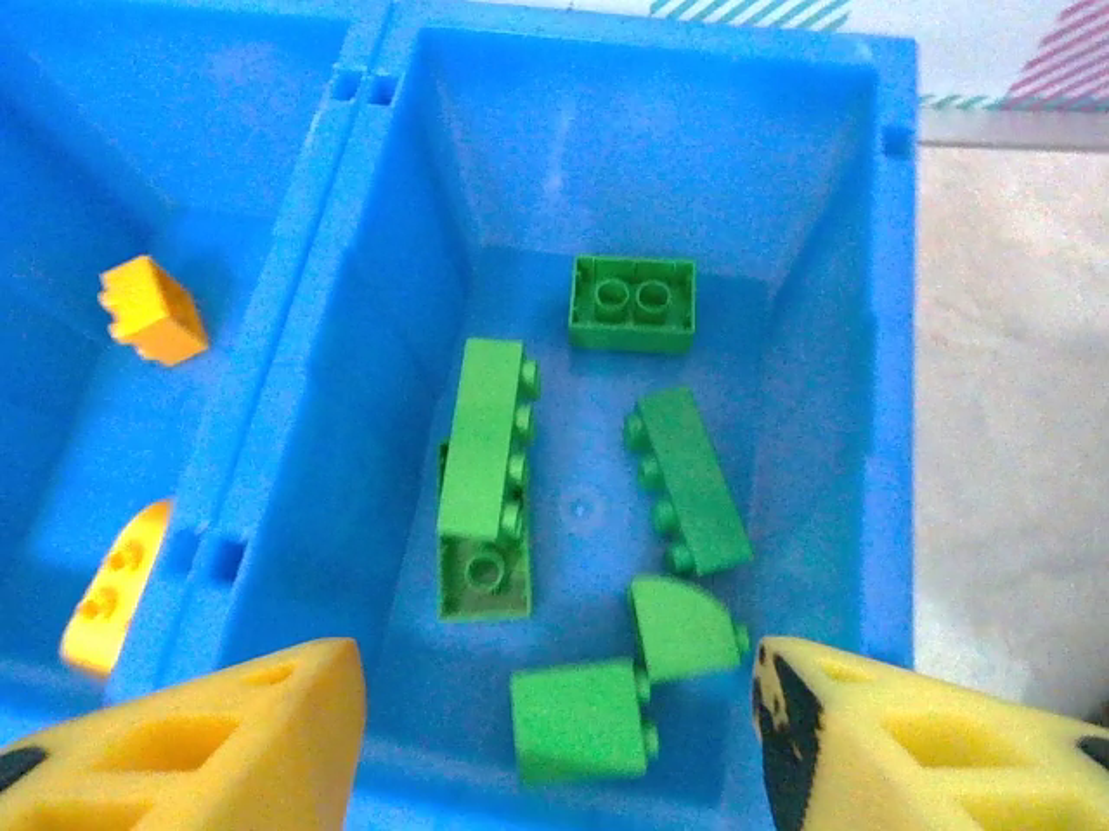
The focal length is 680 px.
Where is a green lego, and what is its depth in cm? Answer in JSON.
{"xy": [629, 303], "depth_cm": 26.9}
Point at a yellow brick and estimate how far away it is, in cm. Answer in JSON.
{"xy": [156, 319], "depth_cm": 26.4}
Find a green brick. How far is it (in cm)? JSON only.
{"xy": [579, 727], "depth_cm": 20.5}
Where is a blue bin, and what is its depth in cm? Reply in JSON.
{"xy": [510, 142], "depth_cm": 23.4}
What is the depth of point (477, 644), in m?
0.24
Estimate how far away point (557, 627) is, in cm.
24.5
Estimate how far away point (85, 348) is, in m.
0.28
